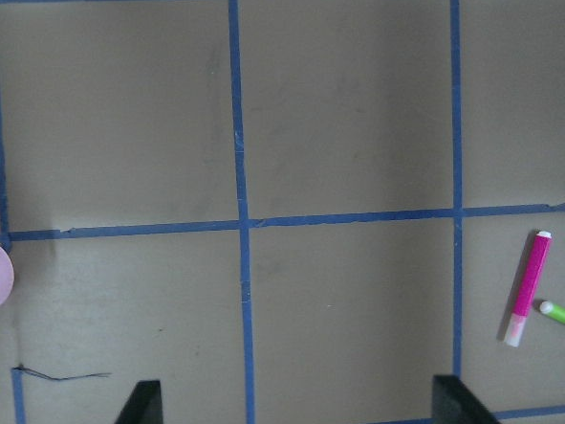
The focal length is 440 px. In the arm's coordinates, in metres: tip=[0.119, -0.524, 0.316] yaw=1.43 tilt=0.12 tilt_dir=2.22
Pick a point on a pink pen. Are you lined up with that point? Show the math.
Pink pen: pixel (542, 240)
Where the gripper would land: (251, 277)
Error right in the image ≈ 0.316 m
Error up in the image ≈ 0.031 m
Image right, in the arm's axes = (cos(yaw), sin(yaw)) = (cos(1.43), sin(1.43)) = (0.140, 0.990)
Image up, in the arm's axes = (-sin(yaw), cos(yaw)) = (-0.990, 0.140)
Move = error right · image right + error up · image up = 0.316 · (0.140, 0.990) + 0.031 · (-0.990, 0.140) = (0.014, 0.317) m
New position = tip + move = (0.119, -0.524) + (0.014, 0.317) = (0.133, -0.207) m
Length of the move = √(0.014² + 0.317²) = 0.317 m
Lined up (within 0.02 m)? 0.317 ≥ 0.02, so no
